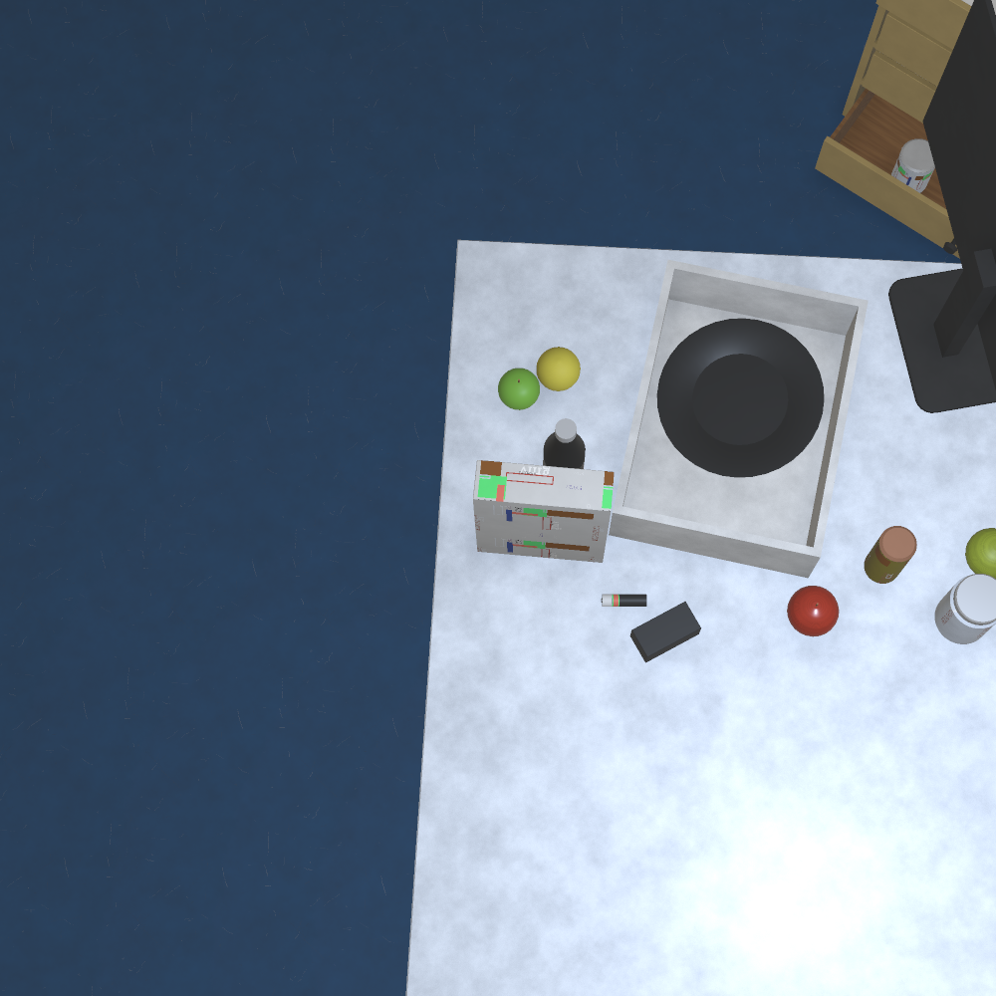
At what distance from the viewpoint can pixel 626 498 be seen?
2.829 m

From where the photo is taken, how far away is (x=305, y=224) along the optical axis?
150.81 inches

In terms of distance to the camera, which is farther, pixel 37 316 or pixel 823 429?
pixel 37 316

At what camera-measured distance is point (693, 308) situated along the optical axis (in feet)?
9.562

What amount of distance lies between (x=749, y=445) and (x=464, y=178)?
4.294 feet

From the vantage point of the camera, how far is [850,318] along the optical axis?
2.834m

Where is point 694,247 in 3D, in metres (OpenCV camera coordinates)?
(0.394, -0.502, 3.806)

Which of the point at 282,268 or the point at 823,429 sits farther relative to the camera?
the point at 282,268

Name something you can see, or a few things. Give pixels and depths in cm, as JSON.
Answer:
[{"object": "jar", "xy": [967, 610], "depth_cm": 264.4}, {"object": "can", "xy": [890, 554], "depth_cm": 266.4}]

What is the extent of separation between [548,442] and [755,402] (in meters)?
0.321

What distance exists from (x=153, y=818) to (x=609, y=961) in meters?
1.163

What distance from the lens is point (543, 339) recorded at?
9.535ft

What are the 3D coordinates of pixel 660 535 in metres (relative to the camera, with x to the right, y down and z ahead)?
(0.236, 0.054, 2.755)

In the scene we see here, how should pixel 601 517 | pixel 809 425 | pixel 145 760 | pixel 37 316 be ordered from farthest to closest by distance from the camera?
pixel 37 316
pixel 145 760
pixel 809 425
pixel 601 517

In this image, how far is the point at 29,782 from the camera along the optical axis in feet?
11.533

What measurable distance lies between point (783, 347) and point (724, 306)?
0.153 meters

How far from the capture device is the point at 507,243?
2.952 meters

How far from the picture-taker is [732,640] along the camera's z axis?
276.8 centimetres
